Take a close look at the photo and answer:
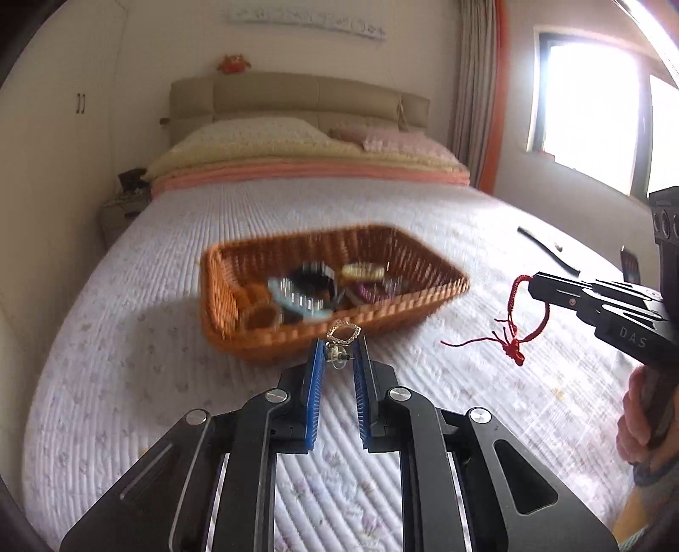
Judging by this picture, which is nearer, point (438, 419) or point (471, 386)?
point (438, 419)

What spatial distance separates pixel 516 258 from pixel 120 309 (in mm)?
776

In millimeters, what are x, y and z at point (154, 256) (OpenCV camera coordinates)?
(-338, -46, 389)

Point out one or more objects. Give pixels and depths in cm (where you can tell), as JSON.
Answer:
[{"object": "small silver earring", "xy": [341, 336]}, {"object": "thin black strip", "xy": [547, 251], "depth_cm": 61.0}, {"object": "wicker basket", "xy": [238, 339], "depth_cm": 17.9}, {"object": "quilted bedspread", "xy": [140, 339], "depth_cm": 22.9}]

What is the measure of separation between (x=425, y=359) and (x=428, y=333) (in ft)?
0.14

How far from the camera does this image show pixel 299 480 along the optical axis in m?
0.14

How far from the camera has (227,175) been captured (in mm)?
928

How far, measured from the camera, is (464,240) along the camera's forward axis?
576mm

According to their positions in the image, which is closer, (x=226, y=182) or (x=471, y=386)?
(x=471, y=386)

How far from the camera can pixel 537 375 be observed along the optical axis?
9.09 inches

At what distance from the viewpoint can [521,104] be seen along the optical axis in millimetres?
1330

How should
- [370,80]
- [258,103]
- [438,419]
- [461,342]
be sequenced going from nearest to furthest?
1. [438,419]
2. [461,342]
3. [258,103]
4. [370,80]

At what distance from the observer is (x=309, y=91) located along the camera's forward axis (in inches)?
52.69

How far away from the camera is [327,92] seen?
4.523 ft

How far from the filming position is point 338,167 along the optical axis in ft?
3.63

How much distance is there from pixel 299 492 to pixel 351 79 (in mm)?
2120

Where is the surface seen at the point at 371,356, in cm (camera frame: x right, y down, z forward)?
(3.3, 7.5, 25.6)

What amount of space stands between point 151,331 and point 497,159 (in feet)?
7.80
